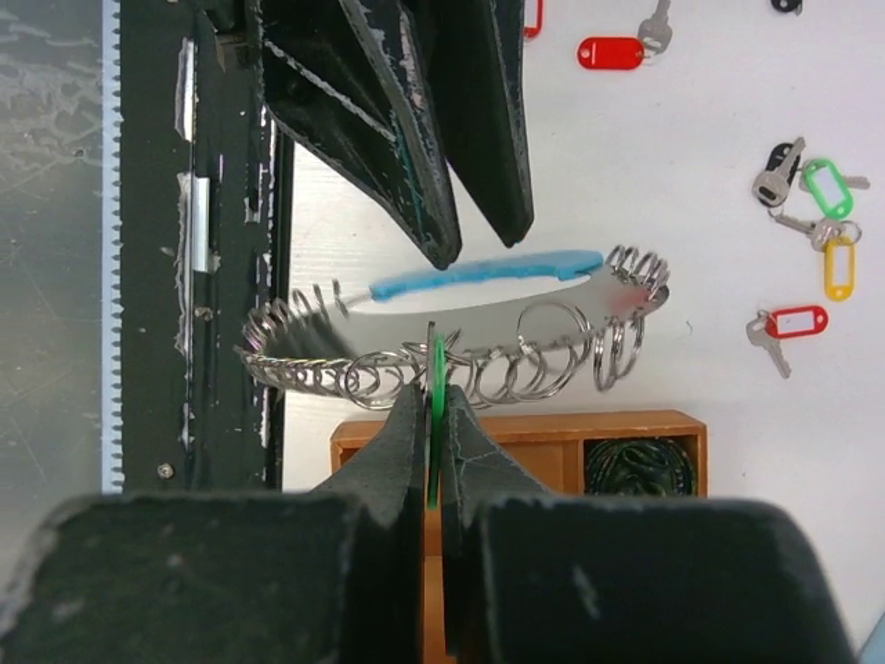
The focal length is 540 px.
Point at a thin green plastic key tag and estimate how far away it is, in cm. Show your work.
Pixel: (822, 176)
Edge pixels: (811, 161), (846, 216)
Size in pixels = √((846 - 811)² + (216 - 161)²) = 65 px
Actual size ≈ 5.0 cm
Depth = focal length · actual size / size in pixels = 540 · 5.0 / 65 = 41.5 cm
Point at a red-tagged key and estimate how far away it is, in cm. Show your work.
Pixel: (598, 51)
Edge pixels: (578, 53), (643, 53)
Size in pixels = 643 - 578 = 65 px
Actual size ≈ 4.7 cm
Depth = focal length · actual size / size in pixels = 540 · 4.7 / 65 = 39.0 cm
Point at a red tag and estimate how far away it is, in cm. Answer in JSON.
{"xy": [535, 20], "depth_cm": 39.0}
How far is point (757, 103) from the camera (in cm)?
39.8
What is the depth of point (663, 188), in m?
0.403
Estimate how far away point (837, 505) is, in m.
0.423
